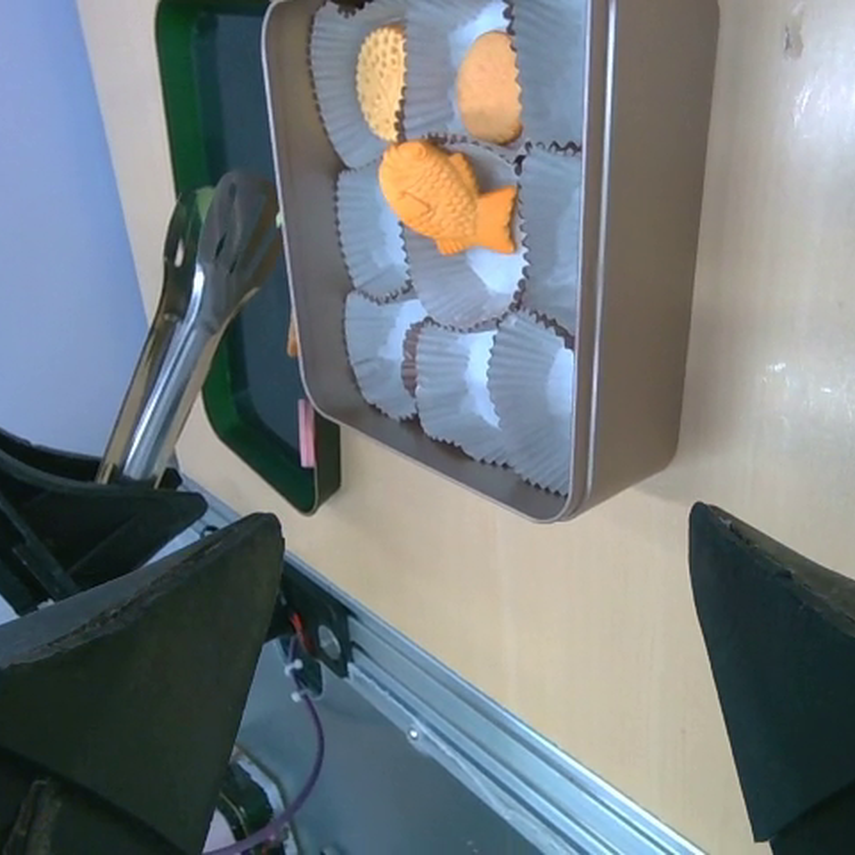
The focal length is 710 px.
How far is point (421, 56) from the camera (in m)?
0.27
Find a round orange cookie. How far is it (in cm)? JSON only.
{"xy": [487, 79], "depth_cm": 26.9}
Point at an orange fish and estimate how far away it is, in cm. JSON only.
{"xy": [430, 187], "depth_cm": 27.5}
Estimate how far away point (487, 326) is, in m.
0.29
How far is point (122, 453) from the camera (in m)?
0.38
